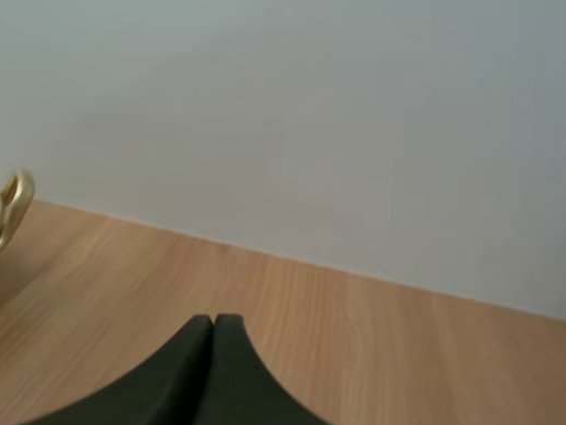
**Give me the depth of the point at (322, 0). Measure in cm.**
about 33.9 centimetres

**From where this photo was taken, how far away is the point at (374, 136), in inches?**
about 15.0 inches

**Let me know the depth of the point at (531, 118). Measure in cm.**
about 35.4 centimetres

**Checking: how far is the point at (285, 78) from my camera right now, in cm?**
about 37.0 centimetres

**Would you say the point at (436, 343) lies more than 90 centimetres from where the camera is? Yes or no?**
no

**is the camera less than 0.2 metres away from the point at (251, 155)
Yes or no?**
no

